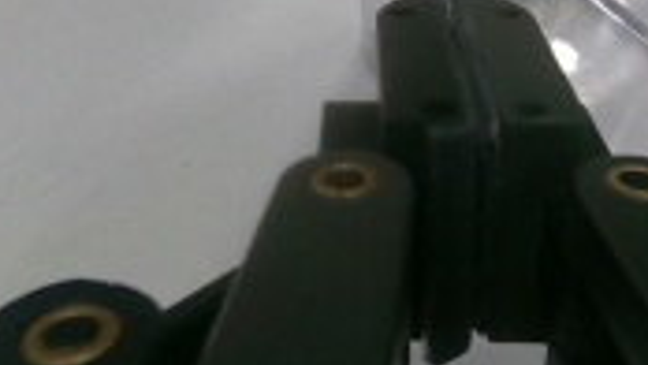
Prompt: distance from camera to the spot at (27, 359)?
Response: Around 0.064 m.

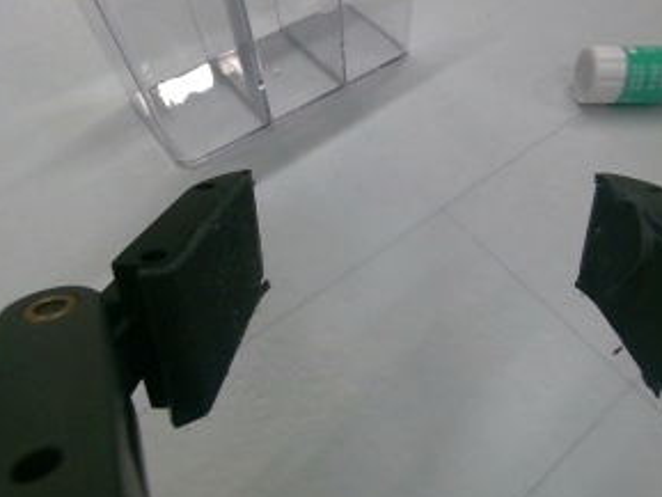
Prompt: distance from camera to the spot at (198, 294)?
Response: Around 0.084 m.

